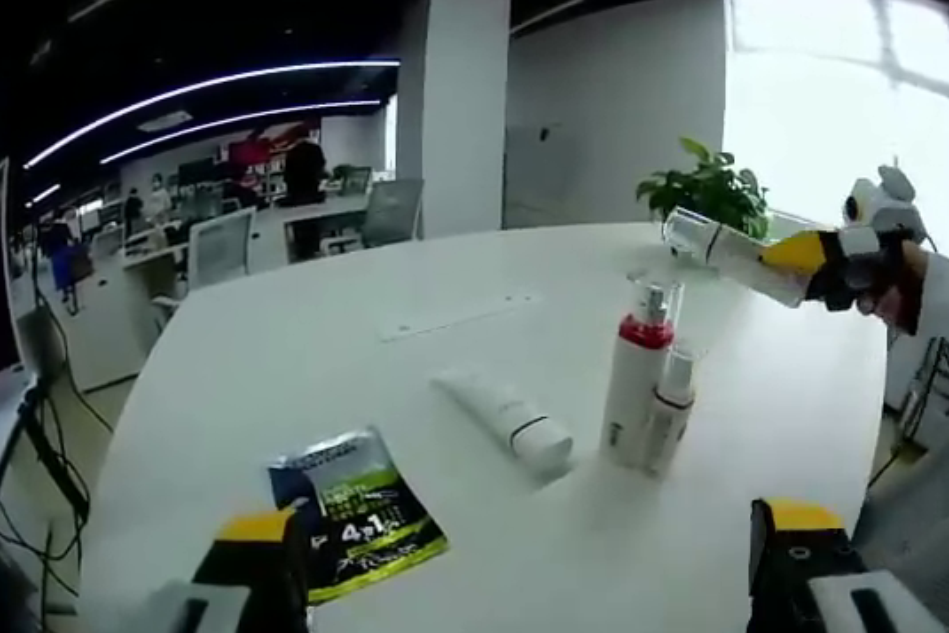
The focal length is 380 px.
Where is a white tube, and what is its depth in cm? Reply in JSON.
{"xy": [534, 438], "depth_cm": 30.4}
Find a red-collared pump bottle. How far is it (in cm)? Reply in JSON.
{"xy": [646, 336], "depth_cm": 26.0}
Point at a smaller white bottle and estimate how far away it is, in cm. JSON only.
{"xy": [673, 399], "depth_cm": 26.1}
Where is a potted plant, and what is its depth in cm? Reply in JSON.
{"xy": [721, 194], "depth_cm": 84.9}
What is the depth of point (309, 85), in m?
3.556
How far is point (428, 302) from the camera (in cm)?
63.3
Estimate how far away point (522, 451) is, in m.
0.303
